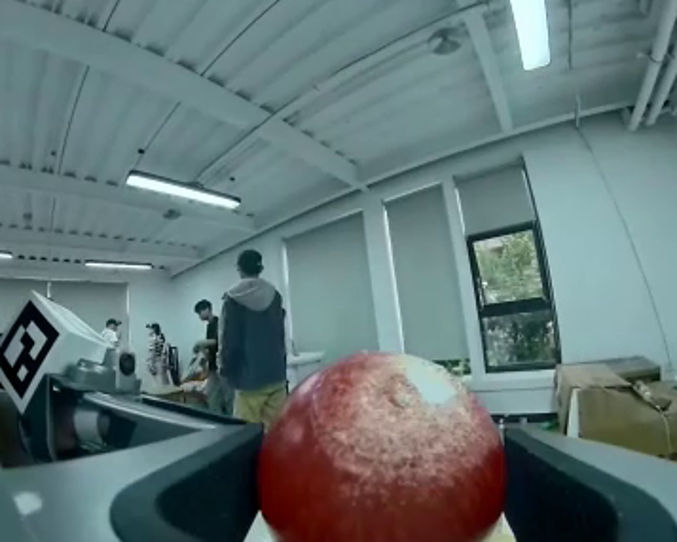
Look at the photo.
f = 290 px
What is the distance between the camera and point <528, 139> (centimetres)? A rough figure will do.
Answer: 235 cm.
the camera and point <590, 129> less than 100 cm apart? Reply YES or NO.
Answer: NO.
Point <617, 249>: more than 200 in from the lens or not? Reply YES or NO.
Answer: NO.
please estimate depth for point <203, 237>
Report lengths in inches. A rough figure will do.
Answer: 191 in.
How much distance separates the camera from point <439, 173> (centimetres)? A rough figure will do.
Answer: 293 cm.
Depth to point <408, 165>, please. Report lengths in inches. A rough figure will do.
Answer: 112 in.
